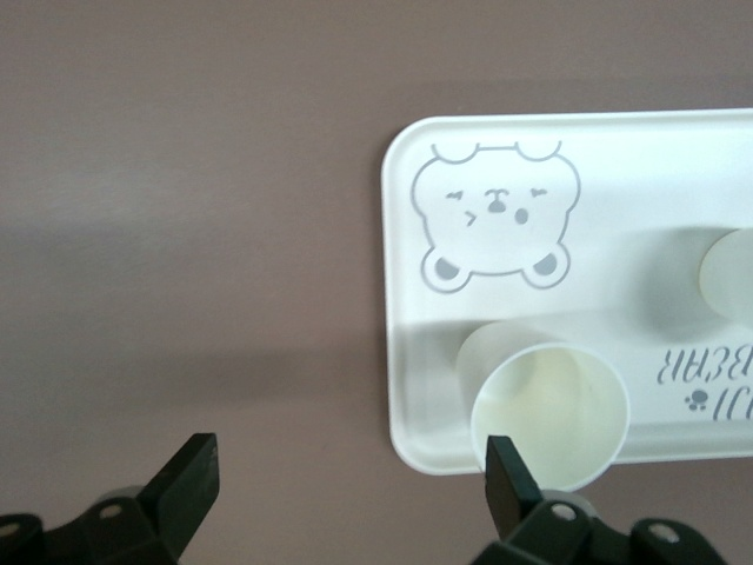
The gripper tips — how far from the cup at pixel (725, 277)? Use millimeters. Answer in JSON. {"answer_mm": 260}
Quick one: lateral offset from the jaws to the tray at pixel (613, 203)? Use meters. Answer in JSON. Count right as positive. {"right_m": 0.154}
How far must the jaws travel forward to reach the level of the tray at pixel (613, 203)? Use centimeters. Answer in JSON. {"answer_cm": 12.6}
